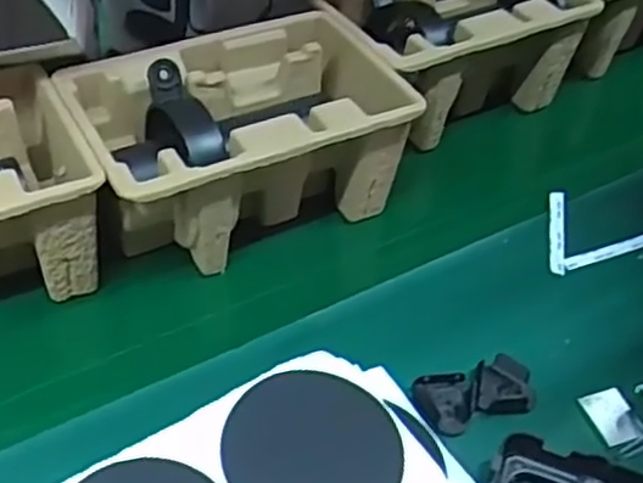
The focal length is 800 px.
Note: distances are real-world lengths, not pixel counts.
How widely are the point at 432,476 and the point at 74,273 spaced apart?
0.865 ft

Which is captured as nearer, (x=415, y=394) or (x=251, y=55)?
(x=415, y=394)

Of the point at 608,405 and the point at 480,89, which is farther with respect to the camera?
the point at 480,89

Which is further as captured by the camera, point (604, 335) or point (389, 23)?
point (389, 23)

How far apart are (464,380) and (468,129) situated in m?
0.32

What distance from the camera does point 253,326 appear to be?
594 mm

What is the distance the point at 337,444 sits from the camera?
428 mm

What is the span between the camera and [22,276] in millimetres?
546

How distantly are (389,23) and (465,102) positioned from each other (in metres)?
0.11

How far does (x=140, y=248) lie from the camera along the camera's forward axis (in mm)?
577

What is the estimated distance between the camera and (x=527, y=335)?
0.55m

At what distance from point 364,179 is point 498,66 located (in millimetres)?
206

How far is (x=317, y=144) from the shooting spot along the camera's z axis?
516 mm

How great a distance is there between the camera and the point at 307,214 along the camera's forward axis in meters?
0.63

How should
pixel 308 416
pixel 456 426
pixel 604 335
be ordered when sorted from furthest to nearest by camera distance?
pixel 604 335 → pixel 456 426 → pixel 308 416

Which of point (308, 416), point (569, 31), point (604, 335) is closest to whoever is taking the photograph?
point (308, 416)

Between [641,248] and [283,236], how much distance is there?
0.898ft

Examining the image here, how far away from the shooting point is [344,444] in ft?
1.40

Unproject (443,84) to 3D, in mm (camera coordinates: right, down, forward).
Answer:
(99, -127, 651)

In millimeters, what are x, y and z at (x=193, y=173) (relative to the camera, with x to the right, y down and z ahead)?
(-78, -42, 485)

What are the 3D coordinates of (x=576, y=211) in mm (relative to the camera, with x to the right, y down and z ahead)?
(198, -24, 634)

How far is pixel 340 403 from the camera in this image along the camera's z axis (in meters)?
0.45

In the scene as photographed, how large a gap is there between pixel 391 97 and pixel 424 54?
0.05m
